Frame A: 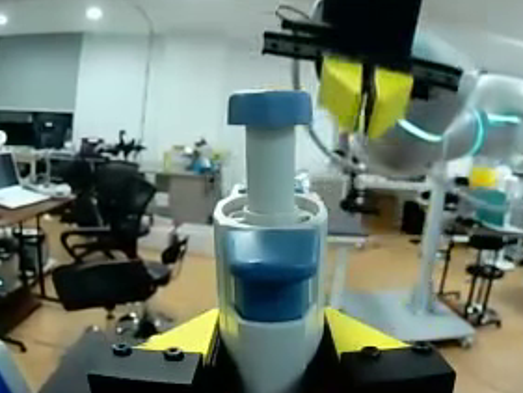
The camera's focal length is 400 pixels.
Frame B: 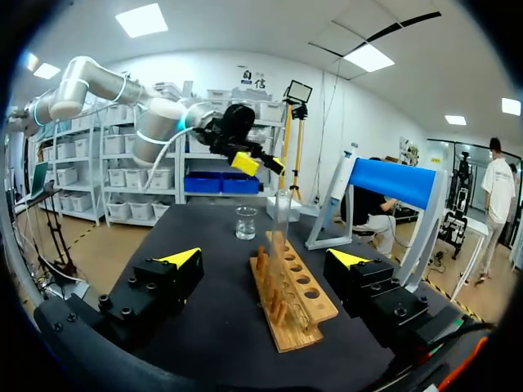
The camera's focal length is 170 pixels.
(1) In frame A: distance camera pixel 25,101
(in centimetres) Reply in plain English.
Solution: The scene depth at pixel 25,101 is 499 cm.
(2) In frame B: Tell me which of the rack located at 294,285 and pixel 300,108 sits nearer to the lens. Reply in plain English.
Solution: Of the rack located at 294,285 and pixel 300,108, the one in front from the camera's view is the rack located at 294,285.
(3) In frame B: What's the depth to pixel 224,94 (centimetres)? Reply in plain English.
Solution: The camera's distance to pixel 224,94 comes out to 176 cm.
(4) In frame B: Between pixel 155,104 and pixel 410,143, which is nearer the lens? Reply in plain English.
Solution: For pixel 410,143 versus pixel 155,104, closer to the camera is pixel 155,104.
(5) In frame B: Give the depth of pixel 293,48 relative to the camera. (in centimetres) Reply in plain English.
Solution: Measured from the camera, pixel 293,48 is 184 cm away.
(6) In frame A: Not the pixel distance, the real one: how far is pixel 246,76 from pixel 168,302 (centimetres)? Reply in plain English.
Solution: The vector from pixel 246,76 to pixel 168,302 has a length of 336 cm.
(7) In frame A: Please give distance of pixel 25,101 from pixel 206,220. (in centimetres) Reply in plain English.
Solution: A straight line from pixel 25,101 to pixel 206,220 would be 351 cm long.
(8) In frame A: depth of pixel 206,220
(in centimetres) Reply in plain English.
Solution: From where the picture was taken, pixel 206,220 is about 396 cm away.
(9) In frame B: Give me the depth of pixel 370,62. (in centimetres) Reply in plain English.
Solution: The photo places pixel 370,62 at a depth of 163 cm.
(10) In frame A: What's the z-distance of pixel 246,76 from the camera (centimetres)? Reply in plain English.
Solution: The range from the camera to pixel 246,76 is 511 cm.
